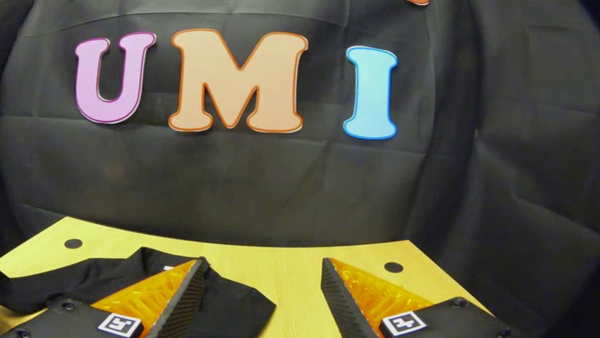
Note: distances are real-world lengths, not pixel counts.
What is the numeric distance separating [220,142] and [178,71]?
249mm

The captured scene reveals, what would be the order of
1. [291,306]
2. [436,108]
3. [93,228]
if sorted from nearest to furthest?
[291,306], [93,228], [436,108]

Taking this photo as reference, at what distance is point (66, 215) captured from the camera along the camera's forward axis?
559mm

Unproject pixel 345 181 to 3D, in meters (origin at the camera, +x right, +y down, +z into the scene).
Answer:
(0.133, 0.039, 0.734)

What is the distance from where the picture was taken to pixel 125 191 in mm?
615

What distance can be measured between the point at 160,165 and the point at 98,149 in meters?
0.210

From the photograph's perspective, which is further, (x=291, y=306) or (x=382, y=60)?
(x=382, y=60)

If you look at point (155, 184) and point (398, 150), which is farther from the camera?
point (398, 150)

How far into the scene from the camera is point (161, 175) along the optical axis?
63.3 cm

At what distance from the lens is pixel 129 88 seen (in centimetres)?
54.3

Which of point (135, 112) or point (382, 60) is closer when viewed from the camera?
point (135, 112)

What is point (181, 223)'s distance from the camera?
0.677m

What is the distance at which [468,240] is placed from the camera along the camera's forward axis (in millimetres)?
832

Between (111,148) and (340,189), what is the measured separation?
682 millimetres

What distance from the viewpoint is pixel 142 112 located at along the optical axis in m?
0.578

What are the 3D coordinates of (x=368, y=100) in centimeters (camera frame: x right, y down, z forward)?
(20.4, -22.2, 69.1)

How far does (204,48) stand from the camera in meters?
0.565

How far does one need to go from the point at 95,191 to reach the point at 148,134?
281mm

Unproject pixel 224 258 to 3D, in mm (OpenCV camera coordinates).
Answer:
(-186, 258, 587)

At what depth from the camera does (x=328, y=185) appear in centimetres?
72.9

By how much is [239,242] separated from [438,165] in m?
0.715

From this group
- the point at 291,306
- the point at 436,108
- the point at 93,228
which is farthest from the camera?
the point at 436,108

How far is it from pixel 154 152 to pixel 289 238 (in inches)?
19.34
